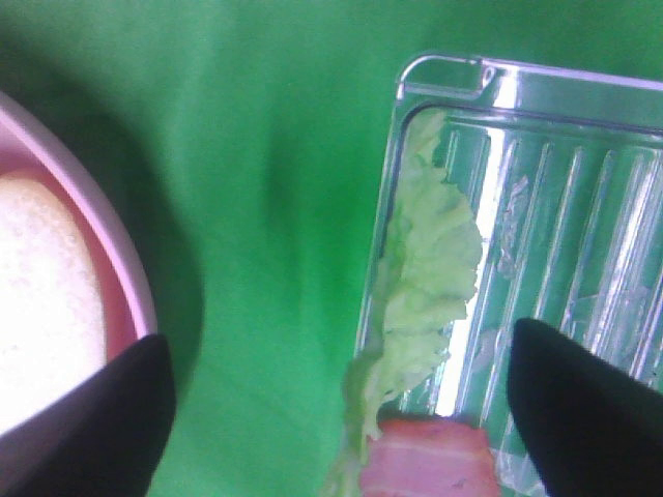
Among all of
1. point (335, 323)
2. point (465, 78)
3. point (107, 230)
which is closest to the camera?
point (107, 230)

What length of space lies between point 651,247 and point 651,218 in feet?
0.036

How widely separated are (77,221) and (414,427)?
14.5cm

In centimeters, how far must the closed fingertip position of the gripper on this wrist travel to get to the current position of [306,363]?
8.5

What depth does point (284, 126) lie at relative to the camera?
178mm

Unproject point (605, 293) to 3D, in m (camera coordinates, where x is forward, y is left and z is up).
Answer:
(0.195, -0.102, -0.024)

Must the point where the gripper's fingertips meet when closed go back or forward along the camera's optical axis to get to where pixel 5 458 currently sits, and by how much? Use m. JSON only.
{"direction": "back", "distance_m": 0.048}

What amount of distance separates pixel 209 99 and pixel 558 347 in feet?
0.428

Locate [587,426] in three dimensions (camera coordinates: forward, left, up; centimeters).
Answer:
(8.8, -4.3, -3.3)

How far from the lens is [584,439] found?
90 mm

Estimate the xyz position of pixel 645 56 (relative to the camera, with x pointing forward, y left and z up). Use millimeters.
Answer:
(173, -104, 58)

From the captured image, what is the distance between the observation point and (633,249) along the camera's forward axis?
0.626ft

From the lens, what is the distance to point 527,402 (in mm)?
111

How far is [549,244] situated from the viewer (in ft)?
0.622

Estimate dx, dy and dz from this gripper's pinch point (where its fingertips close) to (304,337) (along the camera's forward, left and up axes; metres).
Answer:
(0.079, 0.011, -0.010)

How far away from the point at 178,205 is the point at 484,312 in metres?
0.120

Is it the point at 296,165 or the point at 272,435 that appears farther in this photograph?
the point at 272,435

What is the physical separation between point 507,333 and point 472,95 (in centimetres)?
9.1

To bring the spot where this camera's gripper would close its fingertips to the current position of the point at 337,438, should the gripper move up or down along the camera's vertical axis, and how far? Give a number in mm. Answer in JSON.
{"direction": "down", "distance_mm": 54}

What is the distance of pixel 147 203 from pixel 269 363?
76 mm

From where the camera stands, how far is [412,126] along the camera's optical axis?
177mm

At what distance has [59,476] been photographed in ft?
0.242

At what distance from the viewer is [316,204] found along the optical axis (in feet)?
0.609

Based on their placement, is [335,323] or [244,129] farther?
[335,323]

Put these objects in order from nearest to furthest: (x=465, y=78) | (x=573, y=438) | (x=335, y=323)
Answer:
1. (x=573, y=438)
2. (x=465, y=78)
3. (x=335, y=323)

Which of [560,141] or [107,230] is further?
[560,141]

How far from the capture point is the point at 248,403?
20.6 cm
